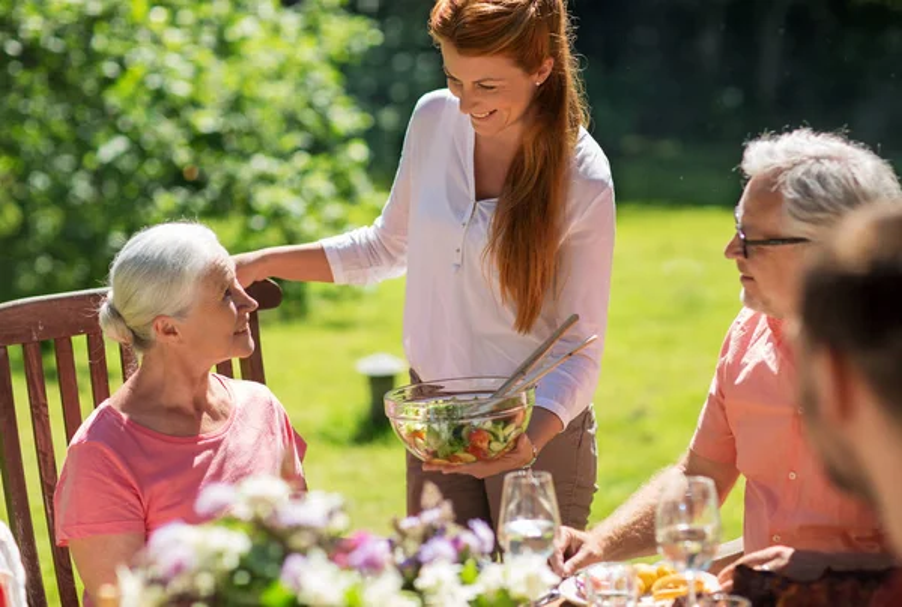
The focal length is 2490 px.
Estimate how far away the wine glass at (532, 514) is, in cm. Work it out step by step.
Opposite edges: (528, 469), (528, 554)
Actual span ≈ 9.8 cm
Span in pixels = 554 - 469 = 85 px
Depth = focal length · actual span / span in pixels = 2490 · 9.8 / 85 = 287.1 cm
